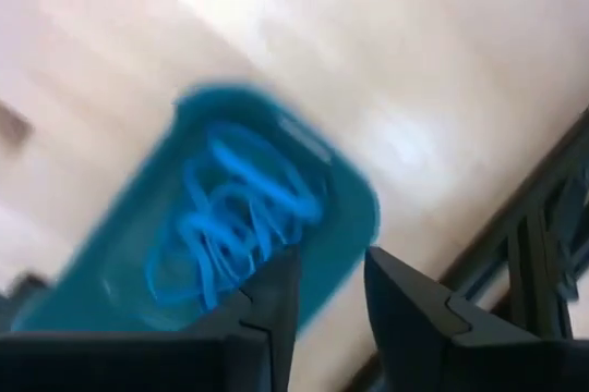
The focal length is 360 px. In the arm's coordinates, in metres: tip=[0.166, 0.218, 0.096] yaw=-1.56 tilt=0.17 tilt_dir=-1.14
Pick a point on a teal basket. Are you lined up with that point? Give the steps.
Teal basket: at (237, 218)
Spot straight below the gripper: (295, 184)
Offset right in the picture: about -0.032 m
Offset up in the picture: about -0.017 m
Picture right, in the arm's axes = (cos(yaw), sin(yaw)) = (cos(-1.56), sin(-1.56)) = (0.011, -1.000)
Picture up, in the arm's axes = (-sin(yaw), cos(yaw)) = (1.000, 0.011)
Move = offset right * picture right + offset up * picture up = -0.032 * (0.011, -1.000) + (-0.017) * (1.000, 0.011) = (-0.017, 0.032) m
Goal = tip + move = (0.166, 0.218) + (-0.017, 0.032) = (0.149, 0.250) m
Distance to move = sqrt((-0.017)^2 + 0.032^2) = 0.036 m
Lined up (within 0.02 m)? 0.036 >= 0.02, so no
